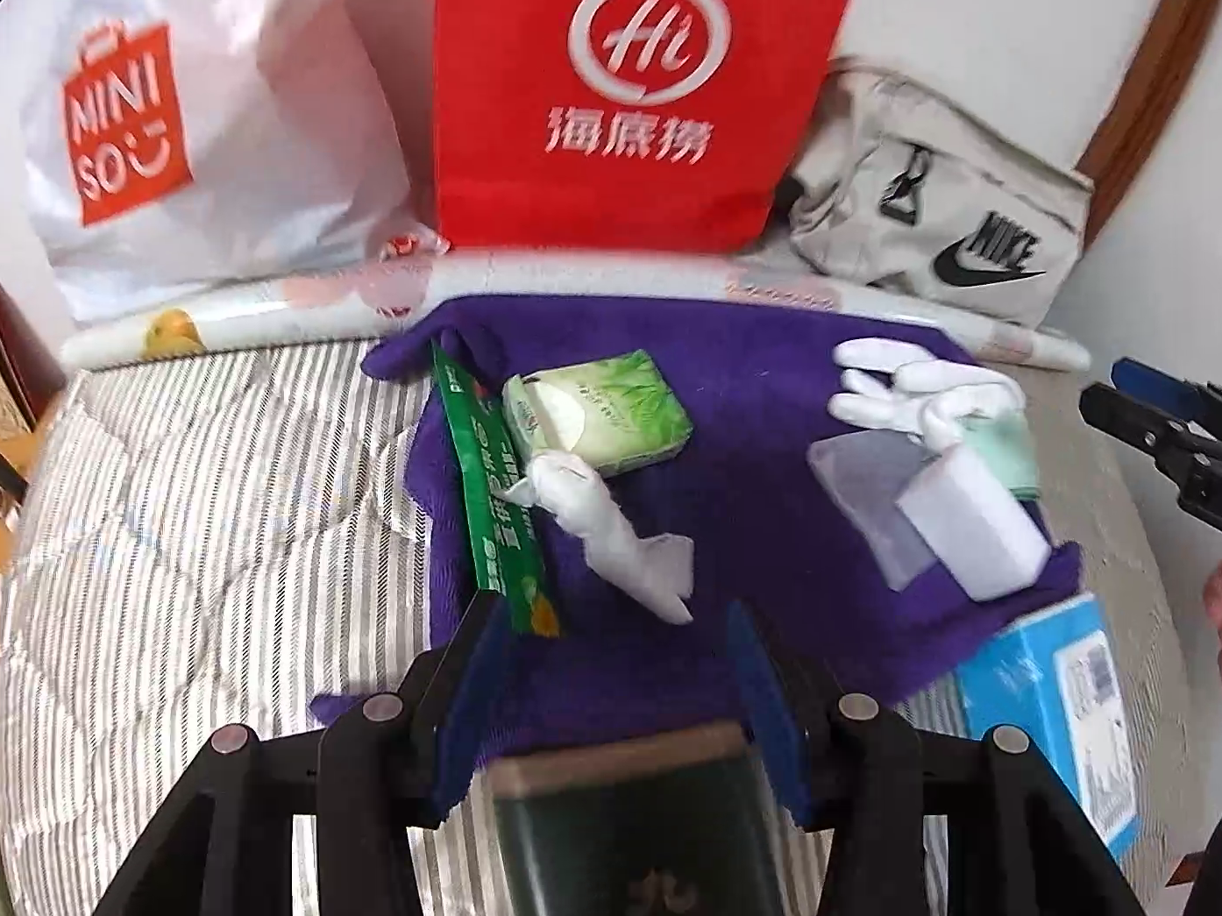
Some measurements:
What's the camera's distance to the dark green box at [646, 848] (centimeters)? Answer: I'd estimate 12.3cm.
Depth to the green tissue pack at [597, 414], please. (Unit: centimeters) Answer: It's 23.4cm away.
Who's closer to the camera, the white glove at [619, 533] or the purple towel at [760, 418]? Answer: The white glove is closest.
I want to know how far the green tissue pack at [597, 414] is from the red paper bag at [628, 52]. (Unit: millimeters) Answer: About 199mm apart.
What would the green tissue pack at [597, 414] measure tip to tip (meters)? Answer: About 0.079m.
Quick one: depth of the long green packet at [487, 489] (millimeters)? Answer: Looks like 195mm.
